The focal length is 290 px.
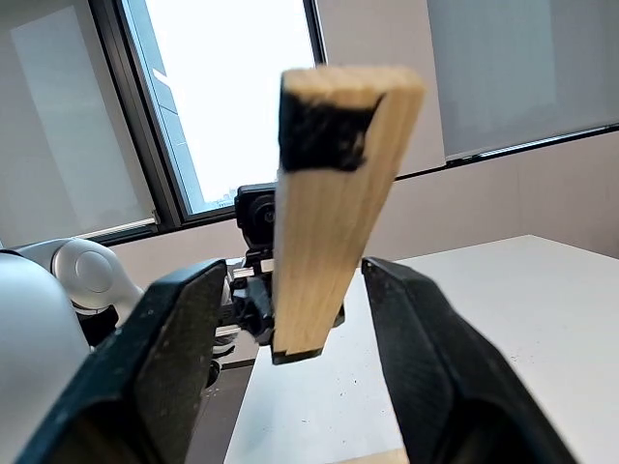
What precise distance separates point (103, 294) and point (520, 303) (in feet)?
2.116

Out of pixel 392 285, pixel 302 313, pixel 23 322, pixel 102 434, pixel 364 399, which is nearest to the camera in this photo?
pixel 102 434

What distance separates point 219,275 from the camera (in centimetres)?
8.9

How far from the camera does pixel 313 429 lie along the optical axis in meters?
0.386

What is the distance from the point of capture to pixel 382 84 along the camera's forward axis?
6.1 cm

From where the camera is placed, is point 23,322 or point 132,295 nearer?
point 23,322

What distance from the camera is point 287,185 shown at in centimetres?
7.1

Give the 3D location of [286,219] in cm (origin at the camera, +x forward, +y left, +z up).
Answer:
(7.9, 0.5, 0.8)

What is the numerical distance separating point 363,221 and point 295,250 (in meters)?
0.022

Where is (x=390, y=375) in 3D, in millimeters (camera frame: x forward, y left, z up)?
(80, -23, -35)

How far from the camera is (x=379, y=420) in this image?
0.374m

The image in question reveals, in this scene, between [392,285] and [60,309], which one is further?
[60,309]

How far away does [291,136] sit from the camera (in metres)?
0.063

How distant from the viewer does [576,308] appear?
0.484 metres

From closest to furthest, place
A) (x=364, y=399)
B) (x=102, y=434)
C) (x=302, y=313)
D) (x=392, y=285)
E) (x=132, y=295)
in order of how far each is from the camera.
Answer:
(x=102, y=434) → (x=392, y=285) → (x=302, y=313) → (x=132, y=295) → (x=364, y=399)

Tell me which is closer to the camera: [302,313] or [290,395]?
[302,313]

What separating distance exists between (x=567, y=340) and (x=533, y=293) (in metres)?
0.159

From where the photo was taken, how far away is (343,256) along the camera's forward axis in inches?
3.62

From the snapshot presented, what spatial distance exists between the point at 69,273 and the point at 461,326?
0.294m

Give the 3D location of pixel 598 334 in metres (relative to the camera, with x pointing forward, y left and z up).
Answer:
(0.418, -0.422, -0.125)

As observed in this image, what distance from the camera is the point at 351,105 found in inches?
2.35

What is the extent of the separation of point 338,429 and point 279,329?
12.94 inches

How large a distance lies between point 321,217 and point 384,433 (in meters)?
0.372
